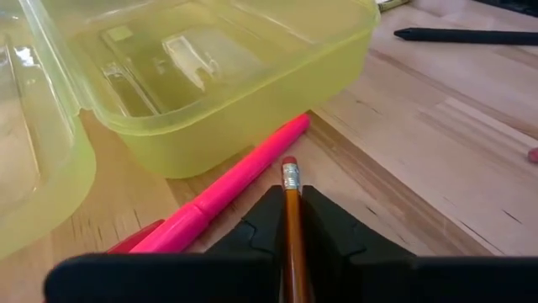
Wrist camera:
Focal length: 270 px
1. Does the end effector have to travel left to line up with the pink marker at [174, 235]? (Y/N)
Y
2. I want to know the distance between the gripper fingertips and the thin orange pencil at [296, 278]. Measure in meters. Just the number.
0.034
